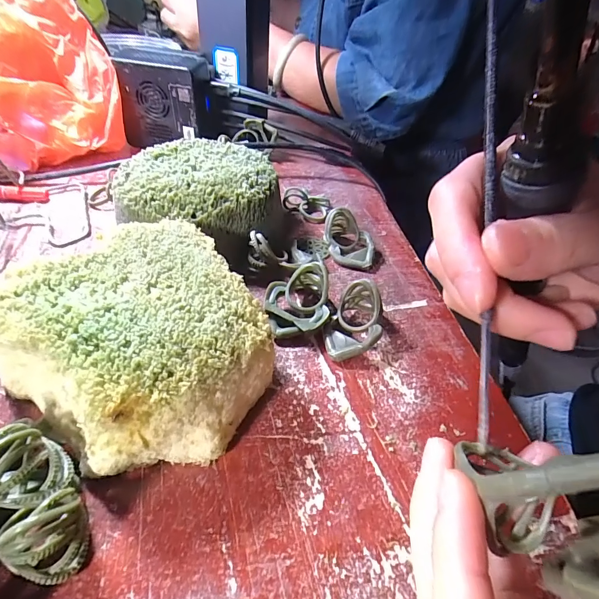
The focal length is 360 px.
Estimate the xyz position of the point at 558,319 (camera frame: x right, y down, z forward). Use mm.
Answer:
(82, 6, 115)

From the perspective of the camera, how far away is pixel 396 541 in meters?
0.129

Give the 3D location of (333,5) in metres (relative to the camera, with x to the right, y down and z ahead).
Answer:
(0.041, -0.349, 0.431)

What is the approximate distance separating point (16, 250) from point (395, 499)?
259 millimetres

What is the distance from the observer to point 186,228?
0.188 meters

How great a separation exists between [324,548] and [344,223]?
191mm

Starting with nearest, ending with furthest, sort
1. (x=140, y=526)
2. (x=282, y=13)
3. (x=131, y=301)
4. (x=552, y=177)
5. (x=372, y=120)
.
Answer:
(x=552, y=177), (x=140, y=526), (x=131, y=301), (x=372, y=120), (x=282, y=13)

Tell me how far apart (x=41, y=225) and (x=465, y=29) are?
43.7cm

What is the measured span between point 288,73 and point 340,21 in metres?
0.083

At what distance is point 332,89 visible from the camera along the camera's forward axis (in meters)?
0.432

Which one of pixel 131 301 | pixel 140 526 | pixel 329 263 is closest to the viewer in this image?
pixel 140 526

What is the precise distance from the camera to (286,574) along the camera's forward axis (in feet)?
0.397

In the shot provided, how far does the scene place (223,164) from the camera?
0.237 m

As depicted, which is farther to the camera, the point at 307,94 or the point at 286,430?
the point at 307,94

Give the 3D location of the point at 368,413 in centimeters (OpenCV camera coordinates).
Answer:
(3.1, 5.2, 16.5)

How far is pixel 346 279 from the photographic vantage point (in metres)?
0.232

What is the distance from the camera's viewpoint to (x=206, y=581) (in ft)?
0.388

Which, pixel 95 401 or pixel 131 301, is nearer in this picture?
pixel 95 401

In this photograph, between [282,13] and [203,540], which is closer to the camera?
[203,540]

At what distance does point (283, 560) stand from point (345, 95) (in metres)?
0.446

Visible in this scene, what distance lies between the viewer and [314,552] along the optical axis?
0.413 feet

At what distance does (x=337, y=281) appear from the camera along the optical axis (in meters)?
0.230

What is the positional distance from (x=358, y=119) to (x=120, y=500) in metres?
0.440
